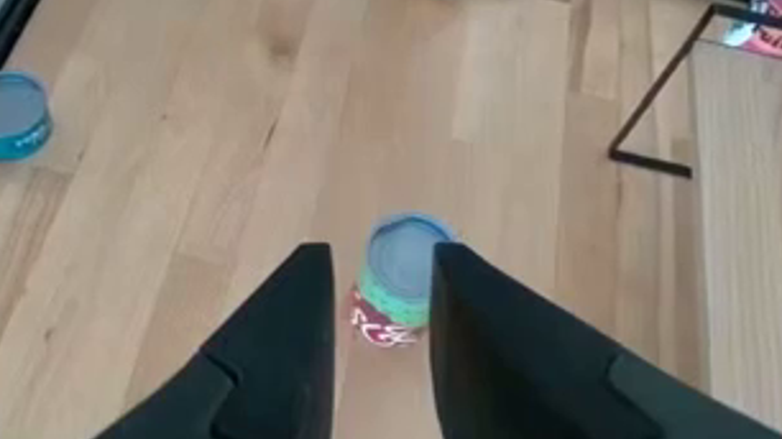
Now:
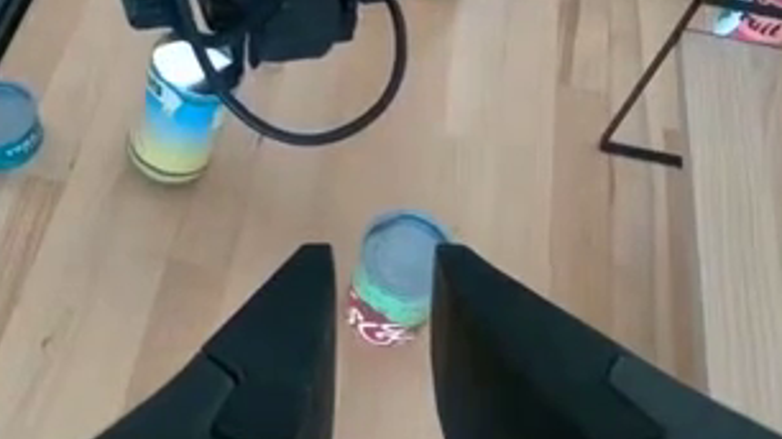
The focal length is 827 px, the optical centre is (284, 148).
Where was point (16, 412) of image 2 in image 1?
[17, 404]
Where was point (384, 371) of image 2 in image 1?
[386, 372]
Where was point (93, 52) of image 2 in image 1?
[104, 46]
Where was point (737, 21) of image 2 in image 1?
[749, 33]
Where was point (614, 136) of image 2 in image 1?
[623, 145]
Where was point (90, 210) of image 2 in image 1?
[97, 203]
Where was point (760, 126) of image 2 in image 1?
[770, 139]
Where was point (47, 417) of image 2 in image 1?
[48, 410]
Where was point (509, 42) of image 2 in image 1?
[520, 47]
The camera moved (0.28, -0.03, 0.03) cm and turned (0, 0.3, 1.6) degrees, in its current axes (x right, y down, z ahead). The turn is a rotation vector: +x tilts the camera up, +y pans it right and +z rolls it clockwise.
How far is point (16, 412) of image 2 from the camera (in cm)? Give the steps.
Match in image 1: (17, 404)
Lens distortion: small
Without the rotation = (17, 404) rotated by (0, -0.3, -1.6) degrees = (19, 412)
Shift in x = 19 - 16 = 3 px, too small to triangulate
Estimated depth ≈ 54.4 cm
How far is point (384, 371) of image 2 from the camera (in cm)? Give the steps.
Match in image 1: (386, 372)
Lens distortion: small
Without the rotation = (386, 372) rotated by (0, -0.3, -1.6) degrees = (388, 369)
Shift in x = 388 - 384 = 4 px, too small to triangulate
Estimated depth ≈ 57.7 cm
